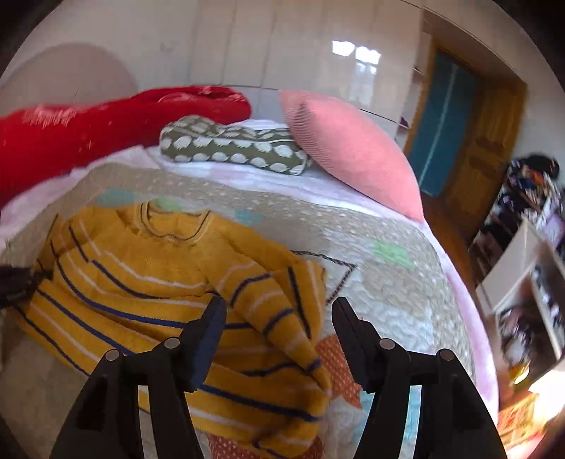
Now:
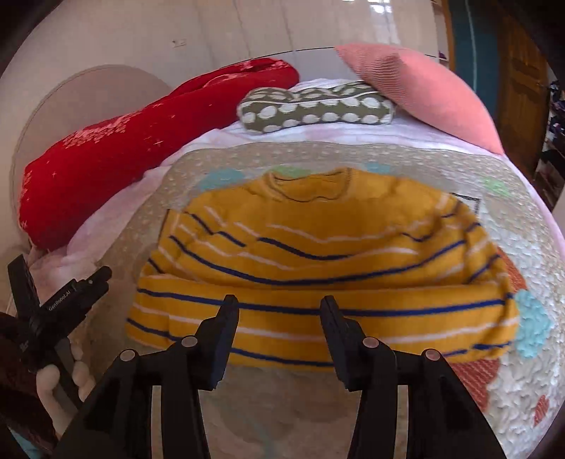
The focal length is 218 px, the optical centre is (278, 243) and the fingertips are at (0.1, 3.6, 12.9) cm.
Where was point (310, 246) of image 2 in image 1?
[128, 279]
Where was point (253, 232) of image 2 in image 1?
[101, 254]
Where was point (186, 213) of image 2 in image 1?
[69, 222]
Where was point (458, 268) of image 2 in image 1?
[259, 351]
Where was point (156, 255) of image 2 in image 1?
[41, 253]
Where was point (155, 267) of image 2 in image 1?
[40, 265]
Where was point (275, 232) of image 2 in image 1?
[106, 259]
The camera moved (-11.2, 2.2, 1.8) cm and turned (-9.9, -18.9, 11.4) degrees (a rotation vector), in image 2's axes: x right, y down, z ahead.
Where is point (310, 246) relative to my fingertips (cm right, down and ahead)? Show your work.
Match in image 1: (128, 279)
Lens distortion: too large to triangulate
Depth by eye ≈ 21.0 cm
Right of the camera = (x - centre x) · depth / focal length = (310 - 278) · 21.0 / 218 = 3.1 cm
Down from the camera = (y - centre y) · depth / focal length = (246 - 243) · 21.0 / 218 = 0.3 cm
From the fingertips = (right, down, depth) - fingertips = (3.1, 0.3, 21.0) - (0.1, 3.6, 12.9) = (3.0, -3.3, 8.1) cm
Would the fingertips close on that exact spot? no
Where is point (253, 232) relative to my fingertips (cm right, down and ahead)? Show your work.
Match in image 1: (101, 254)
Lens distortion: too large to triangulate
Depth by eye ≈ 25.1 cm
Right of the camera = (x - centre x) · depth / focal length = (253 - 278) · 25.1 / 218 = -2.9 cm
Down from the camera = (y - centre y) · depth / focal length = (232 - 243) · 25.1 / 218 = -1.3 cm
From the fingertips = (right, down, depth) - fingertips = (-2.9, -1.3, 25.1) - (0.1, 3.6, 12.9) = (-3.0, -4.9, 12.2) cm
Would the fingertips close on that exact spot? no
